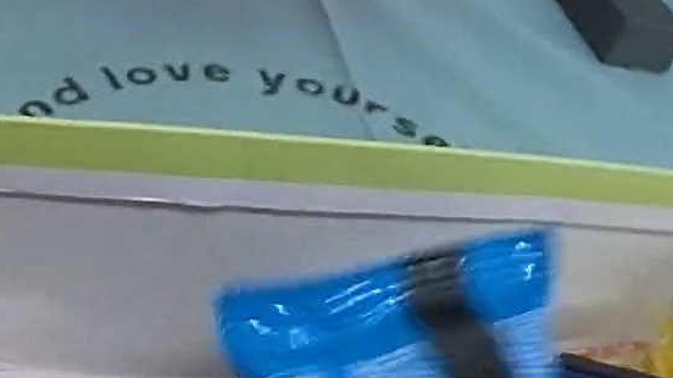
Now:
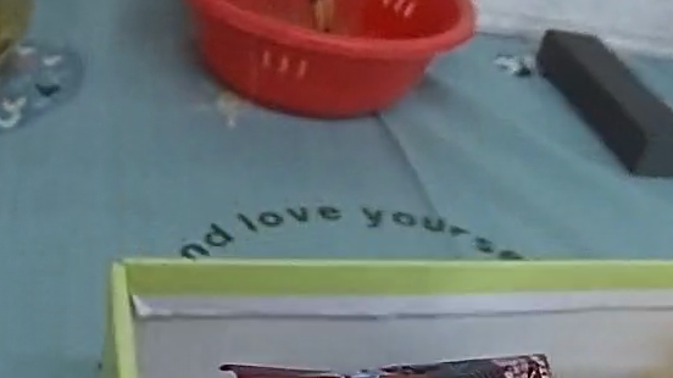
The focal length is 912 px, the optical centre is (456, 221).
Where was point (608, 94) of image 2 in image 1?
out of view
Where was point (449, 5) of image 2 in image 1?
out of view
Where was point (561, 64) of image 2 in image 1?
out of view
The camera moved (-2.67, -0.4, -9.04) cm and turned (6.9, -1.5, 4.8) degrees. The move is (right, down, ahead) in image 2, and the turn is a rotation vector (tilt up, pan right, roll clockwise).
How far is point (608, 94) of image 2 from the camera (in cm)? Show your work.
In image 1: out of view, so can't triangulate
Depth by eye ≈ 60.5 cm
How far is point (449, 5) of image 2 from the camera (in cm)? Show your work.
In image 1: out of view, so can't triangulate
Depth by eye ≈ 56.6 cm
